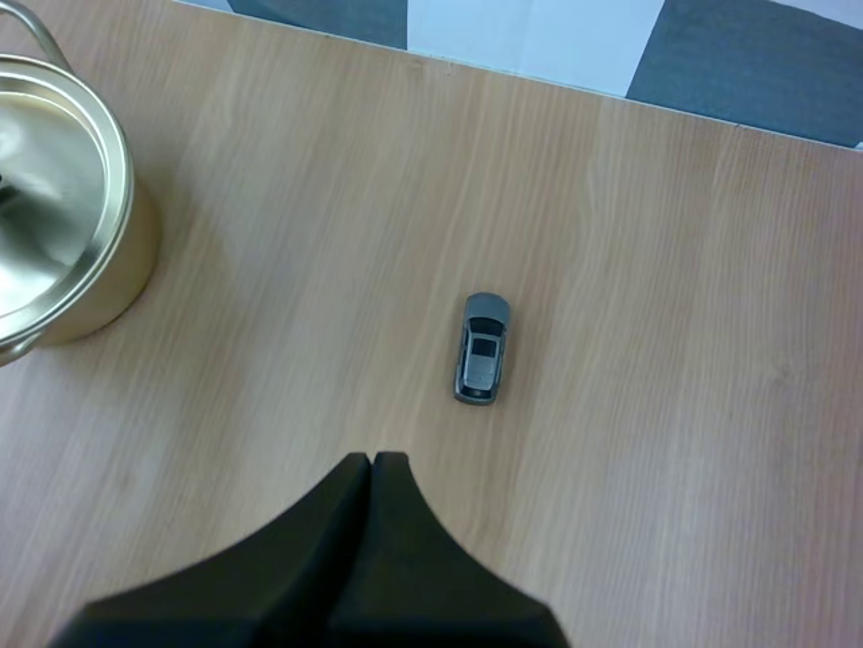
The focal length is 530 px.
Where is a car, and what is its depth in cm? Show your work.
Location: (483, 327)
Endpoints: (473, 404), (490, 293)
Apparent span = sqrt((490 - 473)^2 + (404 - 293)^2) = 112 px
Physical span ≈ 6.7 cm
Depth = focal length * physical span / apparent span = 530 * 6.7 / 112 = 31.7 cm
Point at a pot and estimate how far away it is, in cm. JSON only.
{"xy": [78, 226], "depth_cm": 27.4}
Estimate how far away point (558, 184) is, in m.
0.345
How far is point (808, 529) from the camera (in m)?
0.297
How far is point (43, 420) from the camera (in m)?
0.317
